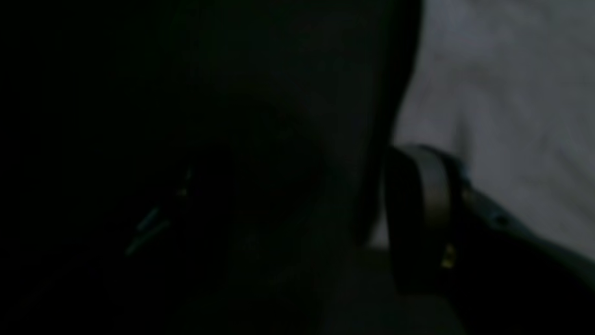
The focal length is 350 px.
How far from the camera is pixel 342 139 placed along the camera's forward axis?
0.130 meters

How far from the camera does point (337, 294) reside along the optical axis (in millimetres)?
129

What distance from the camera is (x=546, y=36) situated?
0.157 metres

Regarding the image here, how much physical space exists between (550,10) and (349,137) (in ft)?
0.387

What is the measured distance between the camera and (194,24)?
0.378ft

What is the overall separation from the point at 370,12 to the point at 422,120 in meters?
0.046

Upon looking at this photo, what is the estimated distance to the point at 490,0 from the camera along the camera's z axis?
14.8 cm

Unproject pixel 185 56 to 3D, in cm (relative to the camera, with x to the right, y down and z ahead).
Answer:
(-3.5, -3.4, 11.4)

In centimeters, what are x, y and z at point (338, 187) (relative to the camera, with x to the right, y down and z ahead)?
(1.5, 0.7, 13.0)

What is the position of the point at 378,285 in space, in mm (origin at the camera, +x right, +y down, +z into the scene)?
(32, 46, 134)

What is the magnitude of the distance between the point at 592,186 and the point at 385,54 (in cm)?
12.9

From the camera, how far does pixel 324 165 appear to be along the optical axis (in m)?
0.128

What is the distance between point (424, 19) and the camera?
13.9 centimetres

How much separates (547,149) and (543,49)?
0.046 metres

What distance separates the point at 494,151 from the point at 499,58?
1.59 inches

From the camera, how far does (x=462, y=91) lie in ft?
0.476

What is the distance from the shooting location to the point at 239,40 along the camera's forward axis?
11.9cm
